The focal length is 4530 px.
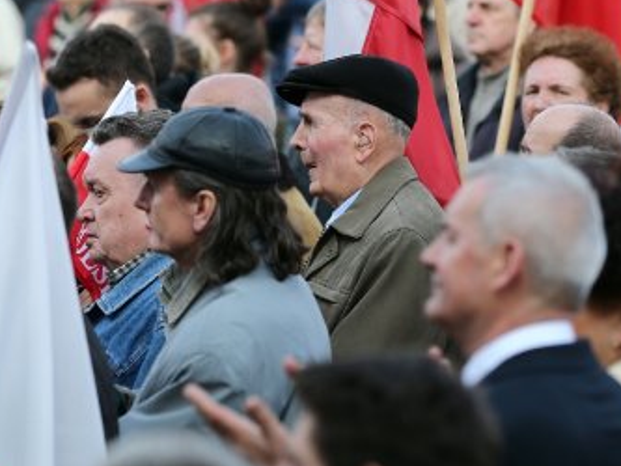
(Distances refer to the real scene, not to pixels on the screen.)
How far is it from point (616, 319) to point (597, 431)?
1.06 m

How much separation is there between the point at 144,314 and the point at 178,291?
1478mm

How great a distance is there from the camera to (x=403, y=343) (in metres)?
11.9

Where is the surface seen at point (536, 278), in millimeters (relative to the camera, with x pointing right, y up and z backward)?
(396, -80, -7952)

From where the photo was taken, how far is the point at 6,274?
9971 millimetres

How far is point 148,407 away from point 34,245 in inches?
17.2

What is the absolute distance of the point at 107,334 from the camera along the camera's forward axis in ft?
40.6

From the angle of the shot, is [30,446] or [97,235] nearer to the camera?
[30,446]

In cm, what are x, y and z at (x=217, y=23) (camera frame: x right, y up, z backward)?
(-43, 96, -2072)

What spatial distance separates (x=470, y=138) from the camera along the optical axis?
61.4ft

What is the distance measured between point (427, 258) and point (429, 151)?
634cm

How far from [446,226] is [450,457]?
1.54 m

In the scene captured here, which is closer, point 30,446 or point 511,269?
point 511,269

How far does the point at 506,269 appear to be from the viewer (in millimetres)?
7956

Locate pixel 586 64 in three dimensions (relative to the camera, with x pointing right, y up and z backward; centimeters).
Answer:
(88, 54, -1450)

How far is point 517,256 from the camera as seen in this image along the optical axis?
7.94 m

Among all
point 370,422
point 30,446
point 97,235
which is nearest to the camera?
point 370,422

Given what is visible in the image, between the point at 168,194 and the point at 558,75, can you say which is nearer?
the point at 168,194

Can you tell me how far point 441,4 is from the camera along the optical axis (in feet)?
47.1

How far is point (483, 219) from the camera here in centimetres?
800

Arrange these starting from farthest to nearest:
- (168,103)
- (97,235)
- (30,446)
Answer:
(168,103) > (97,235) > (30,446)

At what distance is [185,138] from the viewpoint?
1053cm

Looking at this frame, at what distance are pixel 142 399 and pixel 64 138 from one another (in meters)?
5.03
